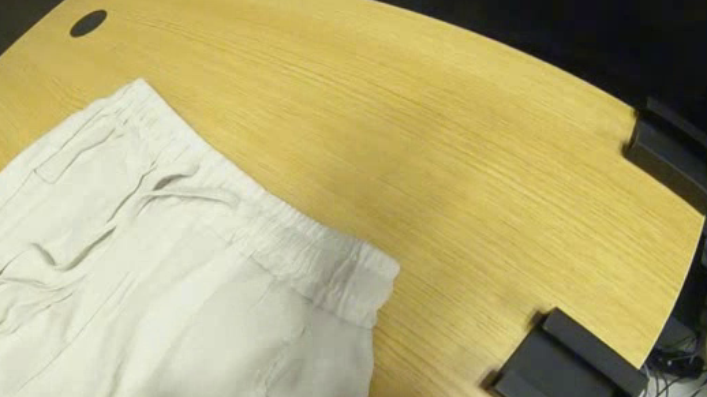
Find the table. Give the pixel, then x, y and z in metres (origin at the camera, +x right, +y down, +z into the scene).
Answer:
(421, 131), at (0.045, -0.048, 0.277)

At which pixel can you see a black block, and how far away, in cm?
[565,377], 18.0 cm

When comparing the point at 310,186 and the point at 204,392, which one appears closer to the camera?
the point at 204,392

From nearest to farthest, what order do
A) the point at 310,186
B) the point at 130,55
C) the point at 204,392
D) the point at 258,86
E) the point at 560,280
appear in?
the point at 204,392 < the point at 560,280 < the point at 310,186 < the point at 258,86 < the point at 130,55

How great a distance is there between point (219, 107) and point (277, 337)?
19.8 cm

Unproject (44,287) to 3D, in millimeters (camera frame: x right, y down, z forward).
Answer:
(-205, 67, 234)

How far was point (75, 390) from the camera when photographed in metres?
0.194

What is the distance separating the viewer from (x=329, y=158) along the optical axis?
273 millimetres

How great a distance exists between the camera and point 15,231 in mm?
263

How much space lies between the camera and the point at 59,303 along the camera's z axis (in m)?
0.225

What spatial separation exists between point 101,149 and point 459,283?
27.1 cm

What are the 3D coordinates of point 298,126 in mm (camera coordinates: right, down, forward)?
(-35, -55, 289)

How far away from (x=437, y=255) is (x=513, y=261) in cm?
4.4

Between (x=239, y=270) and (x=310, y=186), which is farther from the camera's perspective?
(x=310, y=186)

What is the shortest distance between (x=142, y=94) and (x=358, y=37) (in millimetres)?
181

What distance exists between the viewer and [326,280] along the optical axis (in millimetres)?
219

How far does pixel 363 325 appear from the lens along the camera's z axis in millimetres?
208

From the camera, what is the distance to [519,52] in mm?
306

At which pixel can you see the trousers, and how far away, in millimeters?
(137, 309), 217 millimeters

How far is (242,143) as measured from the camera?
28.7 cm
